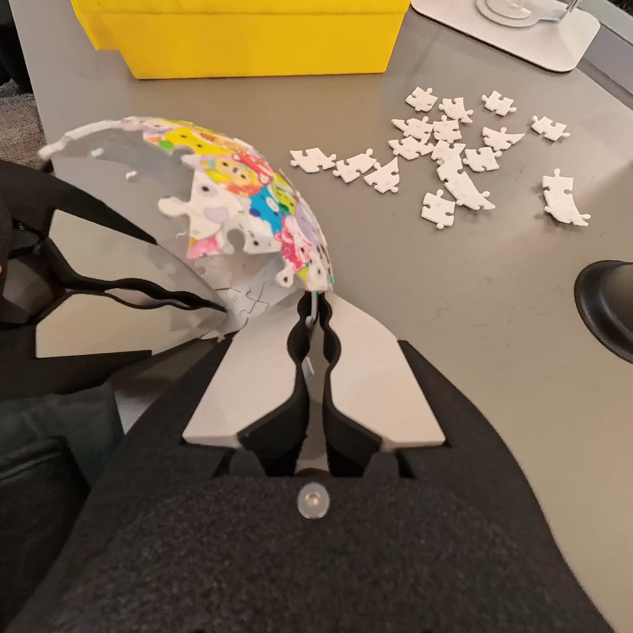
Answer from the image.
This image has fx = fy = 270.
How far away from the viewer does the spot at pixel 439,166 sit? I need it in centimetres. Reply in plain English. -> 25.3 cm, roughly.
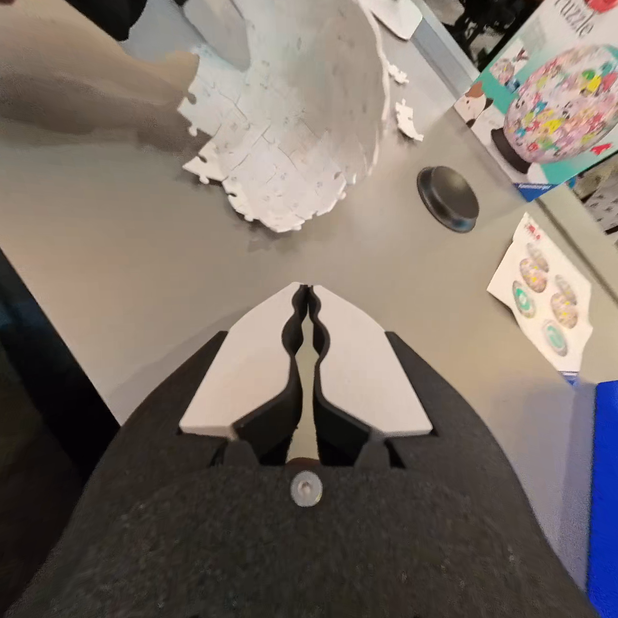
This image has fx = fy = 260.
How far away from the viewer does the spot at pixel 452,69 sit? I need it in centimetres. Reply in plain English. -> 45.6 cm, roughly.
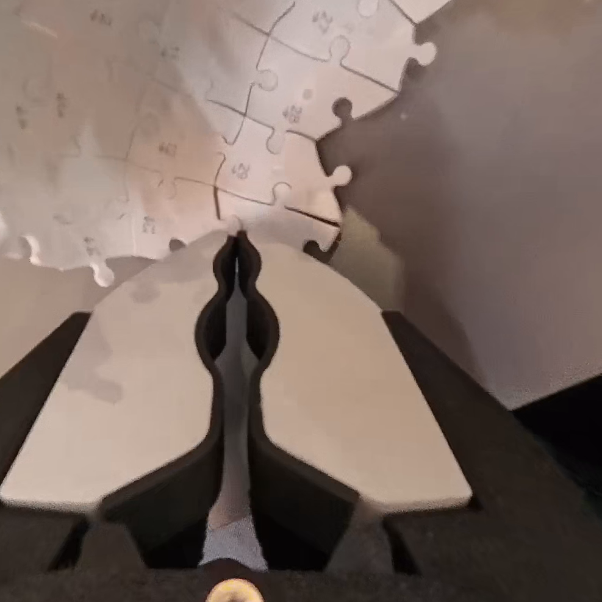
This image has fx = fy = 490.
How far away from the viewer does the half-built ball at 139,2 sit? I need it in centimetres. Reply in plain English. -> 10.7 cm, roughly.
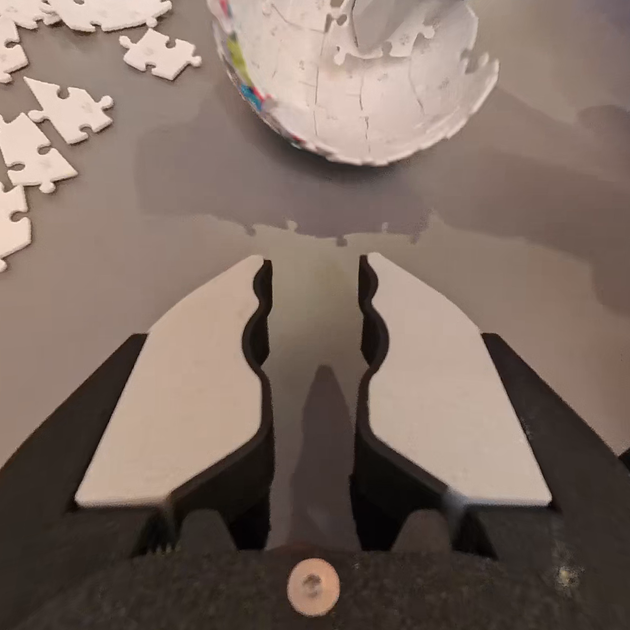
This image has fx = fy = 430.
How far away from the viewer does the half-built puzzle ball at 357,69 sit? I need it in centimetres. Reply in plain English. -> 21.4 cm, roughly.
